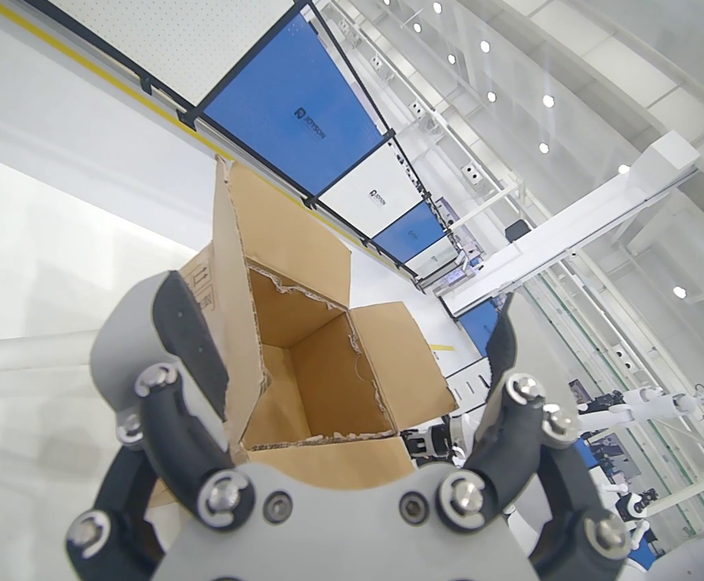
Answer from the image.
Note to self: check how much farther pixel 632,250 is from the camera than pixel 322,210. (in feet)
7.1ft
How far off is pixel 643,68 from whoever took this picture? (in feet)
13.3ft
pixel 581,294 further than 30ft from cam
No
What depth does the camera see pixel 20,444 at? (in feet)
0.9ft
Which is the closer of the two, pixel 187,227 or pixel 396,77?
Pixel 187,227
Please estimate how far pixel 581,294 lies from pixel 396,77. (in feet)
17.4ft
